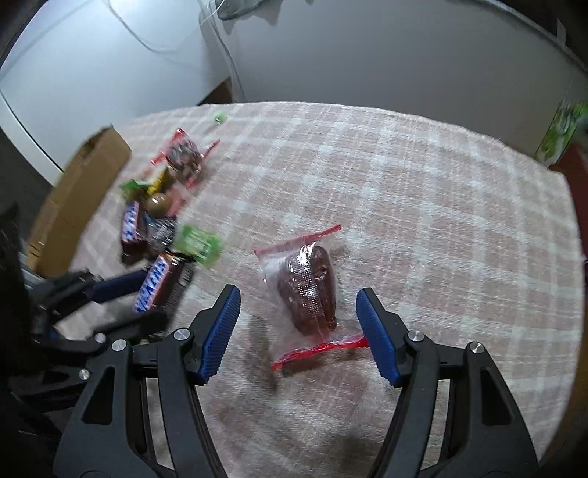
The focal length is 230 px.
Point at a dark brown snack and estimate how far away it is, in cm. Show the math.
Pixel: (305, 276)
Edge pixels: (279, 294), (334, 291)
Apparent size = √((334 - 279)² + (294 - 291)²) = 55 px
Actual size ≈ 2.9 cm
Distance from the camera = focal length × actual size / apparent size = 230 × 2.9 / 55 = 12.1 cm
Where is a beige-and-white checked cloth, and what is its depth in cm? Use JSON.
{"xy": [462, 233], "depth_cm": 13.1}
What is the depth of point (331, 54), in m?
0.483
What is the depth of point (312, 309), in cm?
11.2
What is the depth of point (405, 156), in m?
0.171
